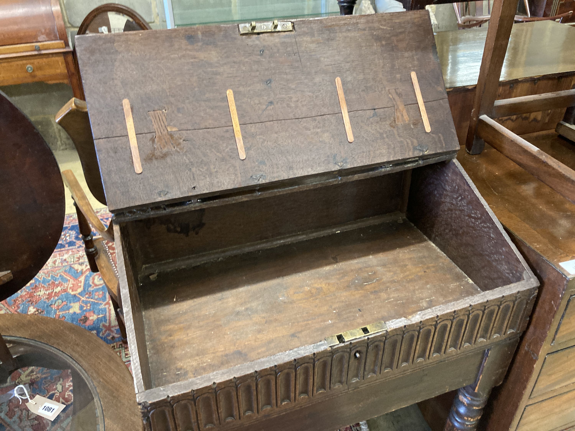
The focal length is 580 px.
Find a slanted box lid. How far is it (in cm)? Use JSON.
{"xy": [263, 103], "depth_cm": 101.0}
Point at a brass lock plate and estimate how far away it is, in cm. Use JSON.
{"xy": [356, 333], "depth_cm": 89.6}
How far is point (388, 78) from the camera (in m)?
1.083
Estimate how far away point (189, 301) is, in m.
1.092
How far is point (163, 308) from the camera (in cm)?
107.5
